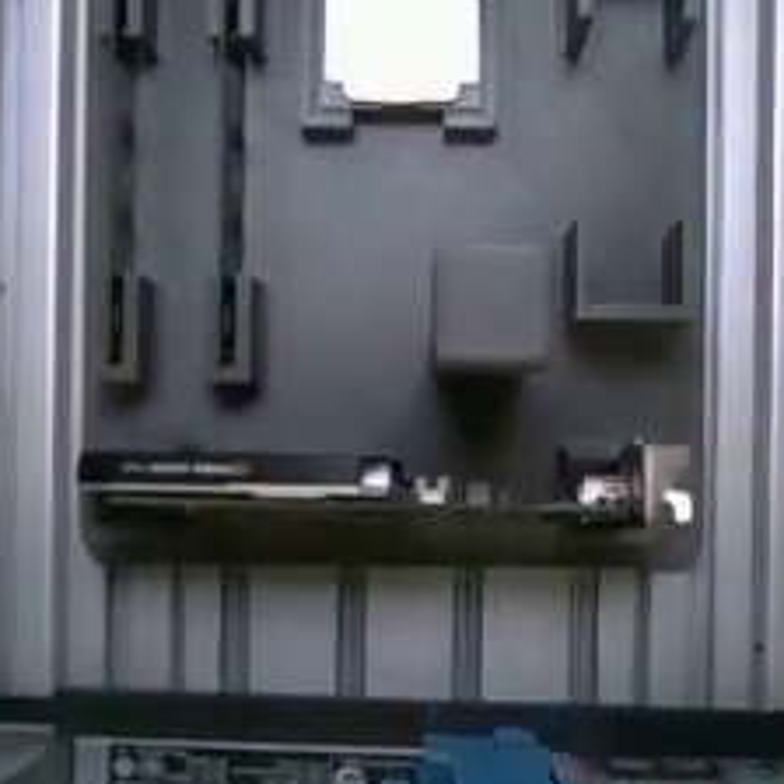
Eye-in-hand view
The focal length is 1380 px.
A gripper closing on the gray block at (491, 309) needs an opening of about 2.8 centimeters.
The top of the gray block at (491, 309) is 14.4 centimeters above the tabletop.
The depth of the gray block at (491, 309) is 32.0 centimeters.
